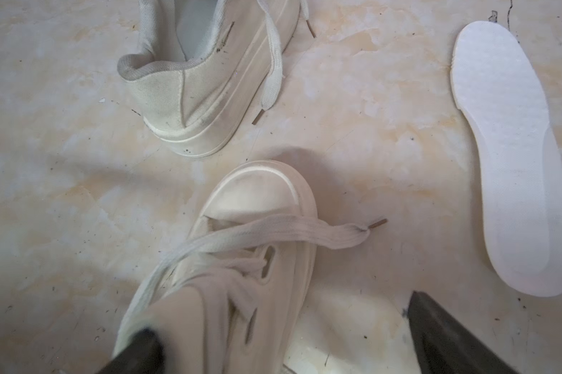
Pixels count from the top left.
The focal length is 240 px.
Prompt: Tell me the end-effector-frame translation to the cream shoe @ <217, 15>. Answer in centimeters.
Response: 6cm to the left; 11cm up; 15cm forward

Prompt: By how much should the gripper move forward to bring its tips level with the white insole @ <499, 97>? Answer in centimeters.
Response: 17cm

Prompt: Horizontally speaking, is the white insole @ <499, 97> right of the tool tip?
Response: Yes

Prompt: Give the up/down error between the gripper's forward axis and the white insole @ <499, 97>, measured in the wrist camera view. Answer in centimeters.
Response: 5cm up

